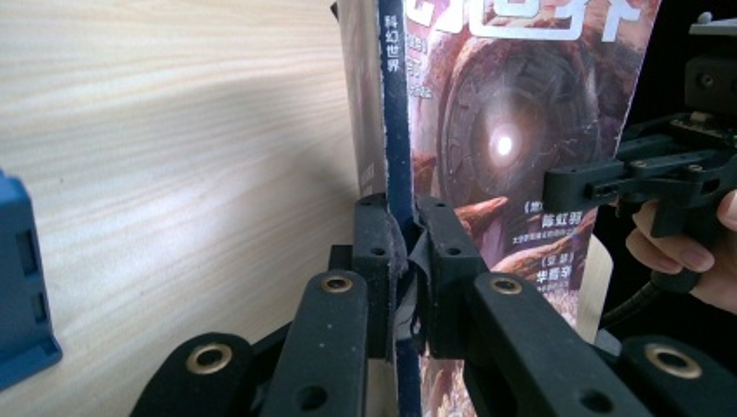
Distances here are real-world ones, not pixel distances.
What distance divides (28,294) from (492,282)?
0.131 metres

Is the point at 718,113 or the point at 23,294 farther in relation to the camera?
the point at 718,113

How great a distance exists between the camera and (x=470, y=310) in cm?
7.4

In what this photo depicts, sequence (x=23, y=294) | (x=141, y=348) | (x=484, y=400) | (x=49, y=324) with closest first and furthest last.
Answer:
(x=484, y=400) → (x=23, y=294) → (x=49, y=324) → (x=141, y=348)

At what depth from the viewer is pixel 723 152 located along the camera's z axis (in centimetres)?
19.7

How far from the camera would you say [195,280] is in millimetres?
186

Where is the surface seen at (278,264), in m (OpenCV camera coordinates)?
(-0.051, 0.032, 0.215)

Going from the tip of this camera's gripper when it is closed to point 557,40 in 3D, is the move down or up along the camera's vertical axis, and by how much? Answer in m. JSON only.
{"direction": "up", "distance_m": 0.086}

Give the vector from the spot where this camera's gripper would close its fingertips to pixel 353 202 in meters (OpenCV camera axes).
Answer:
(-0.020, -0.012, 0.163)

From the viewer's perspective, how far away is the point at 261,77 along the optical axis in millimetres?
309

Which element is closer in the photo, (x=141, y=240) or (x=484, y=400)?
(x=484, y=400)

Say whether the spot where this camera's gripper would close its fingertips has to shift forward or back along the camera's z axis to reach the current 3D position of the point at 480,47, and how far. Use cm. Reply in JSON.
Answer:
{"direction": "forward", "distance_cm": 5.2}

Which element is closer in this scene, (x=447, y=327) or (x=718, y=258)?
(x=447, y=327)

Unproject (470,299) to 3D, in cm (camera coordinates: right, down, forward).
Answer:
(2.0, 1.8, 7.4)

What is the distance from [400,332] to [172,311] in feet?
0.427

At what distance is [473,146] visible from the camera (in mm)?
179

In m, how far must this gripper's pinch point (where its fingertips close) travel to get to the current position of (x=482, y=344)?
0.048

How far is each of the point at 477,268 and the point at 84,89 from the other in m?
0.247

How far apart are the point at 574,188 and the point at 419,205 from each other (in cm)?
12.1

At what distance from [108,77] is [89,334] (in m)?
0.161

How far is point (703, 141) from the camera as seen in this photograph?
8.27 inches

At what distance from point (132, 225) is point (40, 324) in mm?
66

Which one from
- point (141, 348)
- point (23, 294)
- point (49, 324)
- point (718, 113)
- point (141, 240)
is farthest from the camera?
point (718, 113)

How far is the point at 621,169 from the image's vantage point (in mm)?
193

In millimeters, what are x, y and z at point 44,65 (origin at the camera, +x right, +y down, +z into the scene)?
(-185, -82, 214)

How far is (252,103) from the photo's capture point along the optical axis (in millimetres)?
285

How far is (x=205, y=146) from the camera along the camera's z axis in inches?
9.36
